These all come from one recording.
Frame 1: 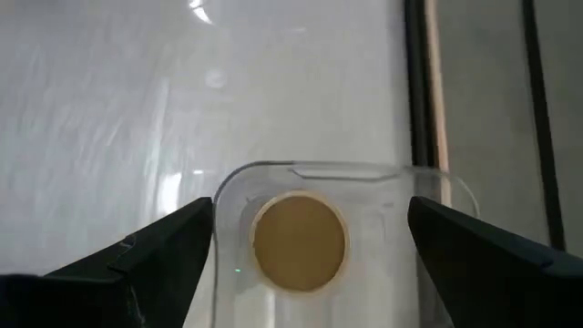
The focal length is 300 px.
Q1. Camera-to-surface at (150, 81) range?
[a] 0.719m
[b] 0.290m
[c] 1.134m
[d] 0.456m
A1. [b]

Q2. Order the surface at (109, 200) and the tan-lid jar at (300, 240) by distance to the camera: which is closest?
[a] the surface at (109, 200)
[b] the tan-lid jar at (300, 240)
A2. [b]

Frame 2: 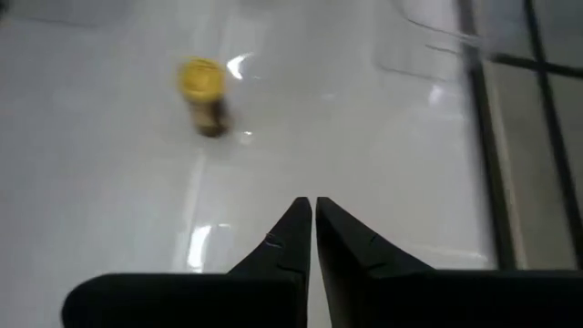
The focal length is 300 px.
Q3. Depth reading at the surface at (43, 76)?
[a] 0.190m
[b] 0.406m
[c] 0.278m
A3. [b]

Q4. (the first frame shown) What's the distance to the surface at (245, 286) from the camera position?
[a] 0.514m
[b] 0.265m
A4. [b]

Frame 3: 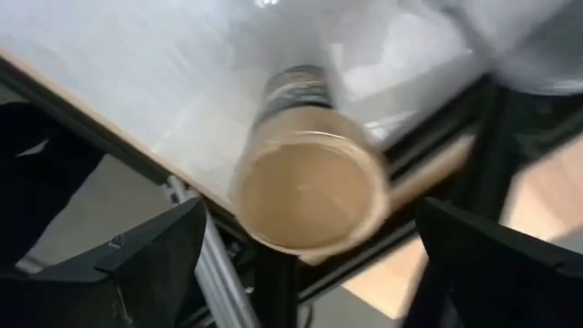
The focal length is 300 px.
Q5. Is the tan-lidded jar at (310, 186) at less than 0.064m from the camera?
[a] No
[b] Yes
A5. [a]

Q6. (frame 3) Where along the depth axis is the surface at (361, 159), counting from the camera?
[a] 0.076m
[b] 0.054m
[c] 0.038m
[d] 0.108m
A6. [d]

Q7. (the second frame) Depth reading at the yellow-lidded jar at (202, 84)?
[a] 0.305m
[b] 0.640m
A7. [a]

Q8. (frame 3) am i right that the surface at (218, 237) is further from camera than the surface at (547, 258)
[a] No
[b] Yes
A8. [b]

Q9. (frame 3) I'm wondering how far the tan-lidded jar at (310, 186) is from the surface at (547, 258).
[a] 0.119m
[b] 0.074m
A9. [b]

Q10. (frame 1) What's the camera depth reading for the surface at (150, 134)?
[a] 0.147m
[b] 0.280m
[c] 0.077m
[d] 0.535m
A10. [b]

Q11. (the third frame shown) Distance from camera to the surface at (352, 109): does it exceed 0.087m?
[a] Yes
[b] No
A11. [a]

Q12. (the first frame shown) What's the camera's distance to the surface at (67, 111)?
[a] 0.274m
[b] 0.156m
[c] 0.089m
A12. [a]

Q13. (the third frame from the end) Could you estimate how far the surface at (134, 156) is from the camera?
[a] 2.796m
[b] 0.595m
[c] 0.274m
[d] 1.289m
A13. [c]

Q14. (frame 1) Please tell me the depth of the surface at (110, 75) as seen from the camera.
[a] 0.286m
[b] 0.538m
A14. [a]

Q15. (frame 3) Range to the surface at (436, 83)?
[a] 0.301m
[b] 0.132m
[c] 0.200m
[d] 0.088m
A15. [c]

